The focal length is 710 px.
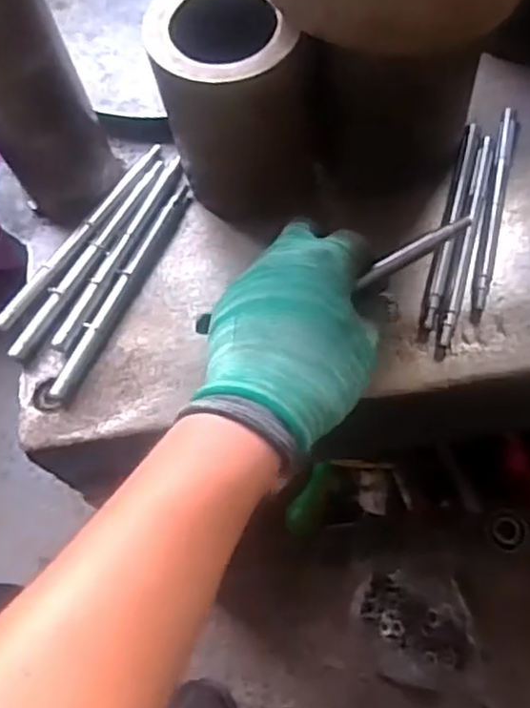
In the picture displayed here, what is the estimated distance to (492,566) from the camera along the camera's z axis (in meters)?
0.787

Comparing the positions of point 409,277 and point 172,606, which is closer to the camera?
point 172,606

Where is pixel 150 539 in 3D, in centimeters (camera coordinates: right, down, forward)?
(-4.9, 7.9, 32.5)

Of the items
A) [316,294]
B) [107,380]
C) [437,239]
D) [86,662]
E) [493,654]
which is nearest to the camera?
[86,662]

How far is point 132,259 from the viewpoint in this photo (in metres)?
0.472

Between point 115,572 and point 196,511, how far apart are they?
4.0 cm

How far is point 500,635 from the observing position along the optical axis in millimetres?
772

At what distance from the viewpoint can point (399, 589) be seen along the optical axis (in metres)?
0.780

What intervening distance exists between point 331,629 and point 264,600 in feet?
0.254

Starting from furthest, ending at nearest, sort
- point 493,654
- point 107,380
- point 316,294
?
point 493,654 → point 107,380 → point 316,294

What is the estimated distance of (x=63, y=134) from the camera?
1.420 feet

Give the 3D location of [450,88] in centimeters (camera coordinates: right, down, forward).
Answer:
(11.6, -16.6, 42.3)

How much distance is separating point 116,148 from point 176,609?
0.327 meters

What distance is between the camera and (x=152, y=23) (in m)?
0.382

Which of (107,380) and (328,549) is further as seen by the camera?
(328,549)

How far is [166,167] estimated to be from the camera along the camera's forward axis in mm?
498

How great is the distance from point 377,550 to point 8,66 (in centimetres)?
62.0

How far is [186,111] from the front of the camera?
414mm

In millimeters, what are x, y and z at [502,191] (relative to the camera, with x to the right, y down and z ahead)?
(163, -111, 467)

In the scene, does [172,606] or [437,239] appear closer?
[172,606]

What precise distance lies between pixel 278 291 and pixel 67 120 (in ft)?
0.584

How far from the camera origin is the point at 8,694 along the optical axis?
30.0 centimetres

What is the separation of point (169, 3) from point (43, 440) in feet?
0.862
